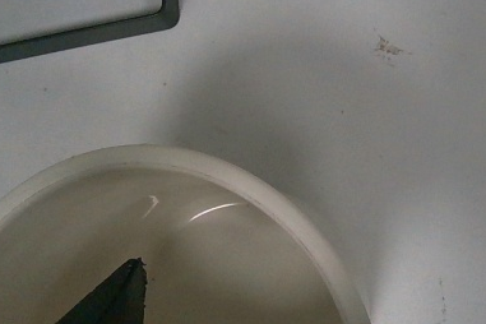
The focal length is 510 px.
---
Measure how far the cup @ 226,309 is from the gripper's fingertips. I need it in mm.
92 millimetres

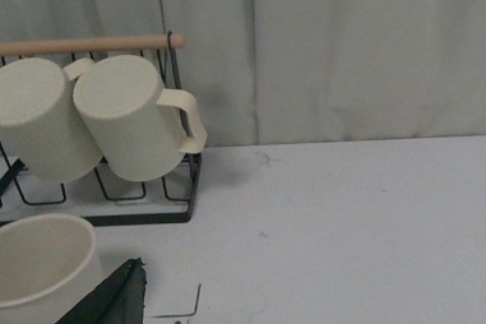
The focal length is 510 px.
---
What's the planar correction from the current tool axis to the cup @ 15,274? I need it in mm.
left: 224 millimetres, down: 215 millimetres

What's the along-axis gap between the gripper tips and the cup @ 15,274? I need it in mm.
216 millimetres

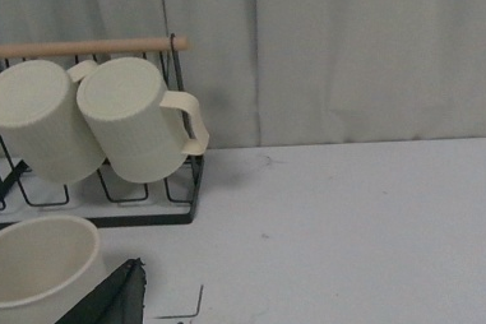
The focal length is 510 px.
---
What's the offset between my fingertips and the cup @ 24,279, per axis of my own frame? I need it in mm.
left: 222 millimetres, down: 225 millimetres, forward: 221 millimetres

